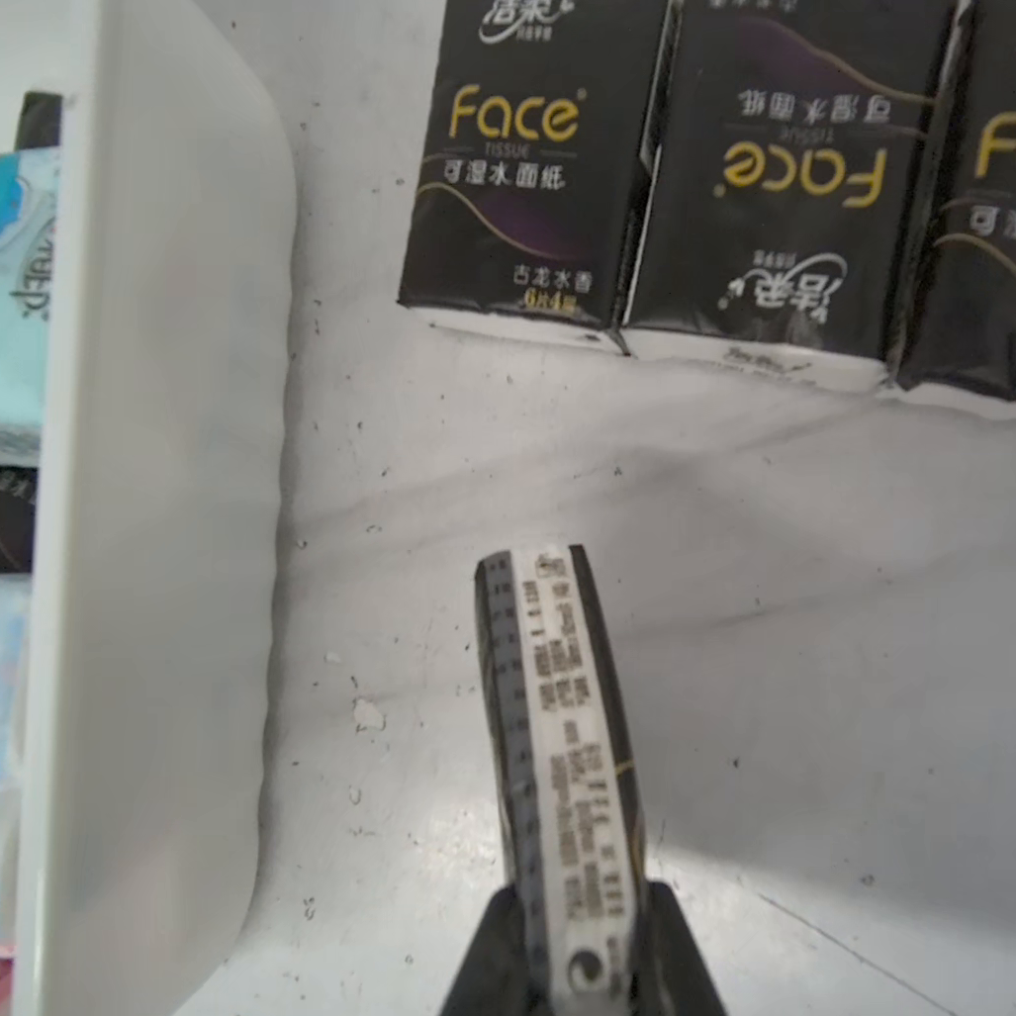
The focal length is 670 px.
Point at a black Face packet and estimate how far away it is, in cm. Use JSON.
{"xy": [809, 53], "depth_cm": 11.6}
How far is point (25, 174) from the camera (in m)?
0.121
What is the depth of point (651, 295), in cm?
12.2
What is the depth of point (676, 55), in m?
0.122
